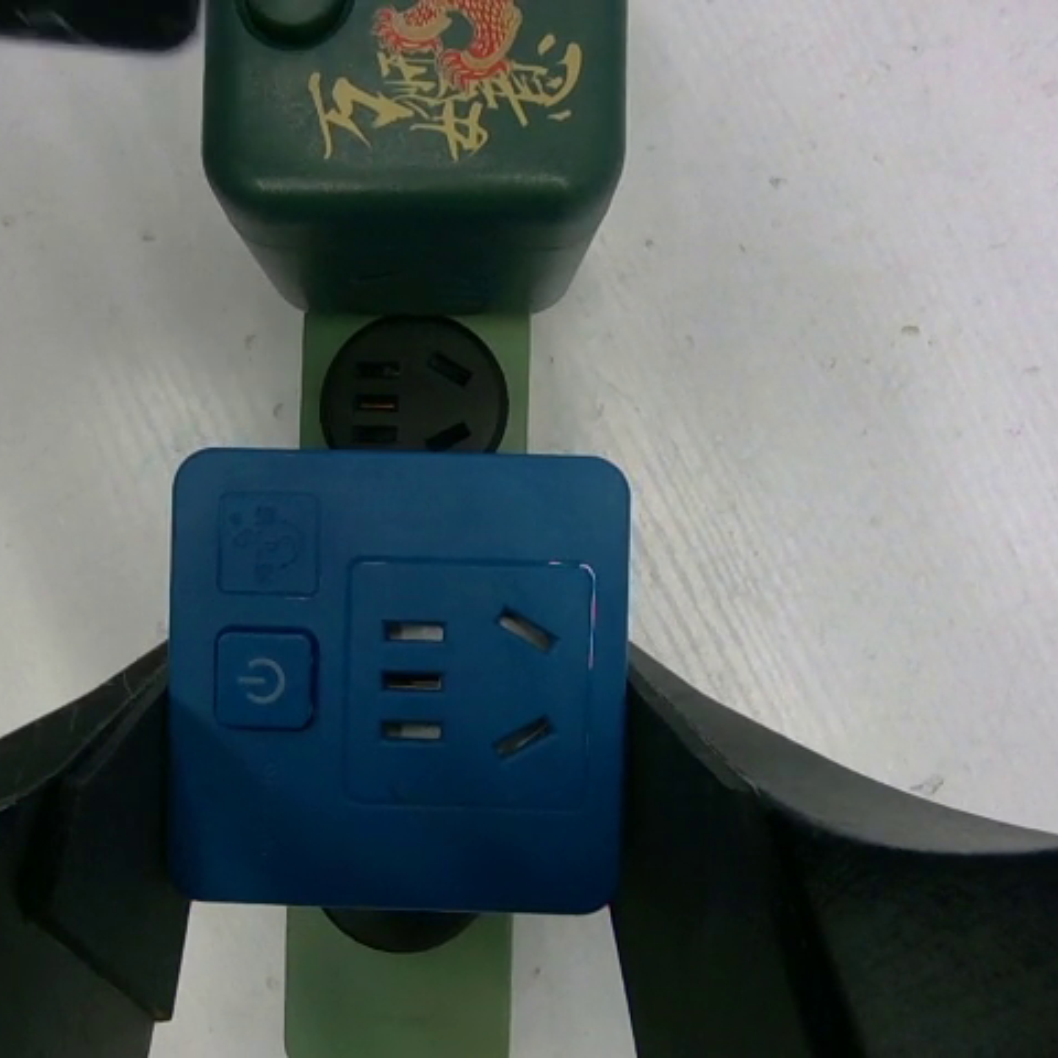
**The blue cube plug at (397, 627) — how wide is it in reality?
1. 5.8 centimeters
2. 2.9 centimeters
3. 1.5 centimeters**
1.

